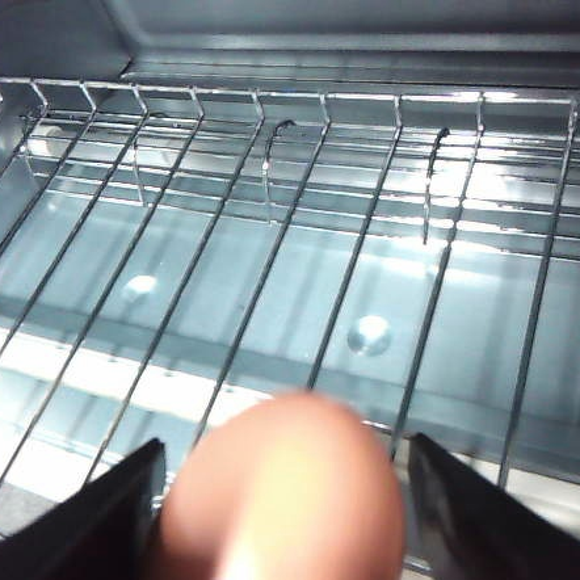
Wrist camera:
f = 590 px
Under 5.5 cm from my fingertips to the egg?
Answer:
Yep.
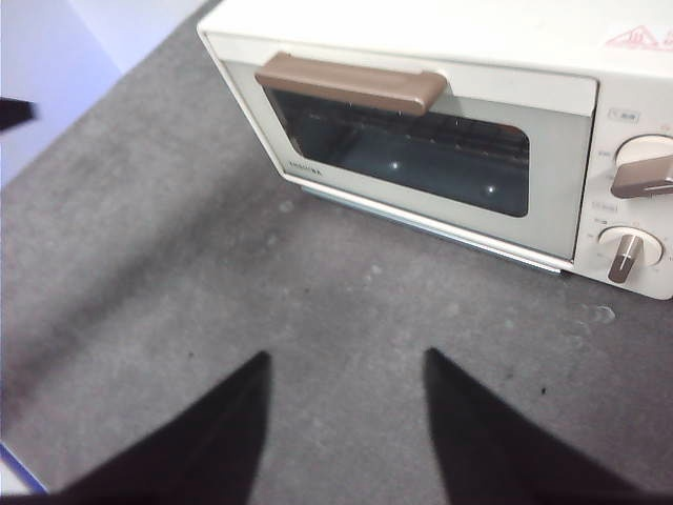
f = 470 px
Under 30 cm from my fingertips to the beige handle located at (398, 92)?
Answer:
Yep.
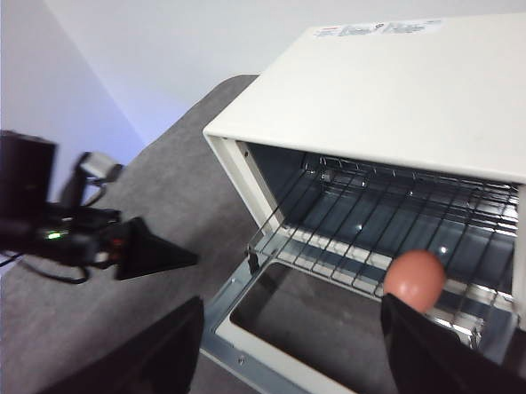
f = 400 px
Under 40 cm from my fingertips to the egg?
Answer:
Yep.
